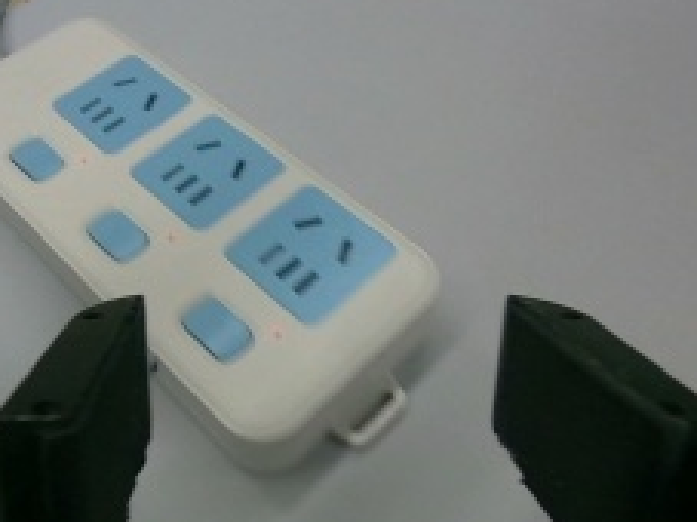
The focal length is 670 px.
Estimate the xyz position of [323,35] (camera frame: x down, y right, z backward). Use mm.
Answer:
(-94, -11, -283)

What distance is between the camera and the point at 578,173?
0.805 feet

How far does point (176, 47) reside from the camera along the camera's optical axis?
0.904 feet

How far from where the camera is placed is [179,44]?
0.277 meters

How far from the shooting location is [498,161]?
247 millimetres

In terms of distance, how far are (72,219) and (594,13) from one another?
9.23 inches

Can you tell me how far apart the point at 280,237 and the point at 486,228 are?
3.10 inches

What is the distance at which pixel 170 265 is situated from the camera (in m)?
0.176

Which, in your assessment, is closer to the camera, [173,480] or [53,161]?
[173,480]

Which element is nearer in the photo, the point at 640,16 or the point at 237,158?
the point at 237,158

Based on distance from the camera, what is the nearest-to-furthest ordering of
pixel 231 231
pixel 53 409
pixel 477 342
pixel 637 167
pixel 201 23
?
pixel 53 409 < pixel 231 231 < pixel 477 342 < pixel 637 167 < pixel 201 23

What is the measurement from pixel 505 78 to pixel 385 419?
0.505 feet

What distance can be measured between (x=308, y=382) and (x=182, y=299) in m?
0.040

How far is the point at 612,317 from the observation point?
211mm

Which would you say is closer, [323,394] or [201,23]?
[323,394]

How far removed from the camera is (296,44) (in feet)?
0.916

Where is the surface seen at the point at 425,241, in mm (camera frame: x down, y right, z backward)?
(-6, 24, -224)

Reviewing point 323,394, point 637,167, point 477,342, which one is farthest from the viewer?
point 637,167

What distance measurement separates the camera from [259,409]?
0.507 ft

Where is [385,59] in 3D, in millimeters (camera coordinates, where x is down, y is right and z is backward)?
(-81, 14, -277)

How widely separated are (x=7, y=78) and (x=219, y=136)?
80 millimetres

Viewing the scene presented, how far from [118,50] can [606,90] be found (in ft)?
0.601

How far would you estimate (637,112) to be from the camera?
266mm
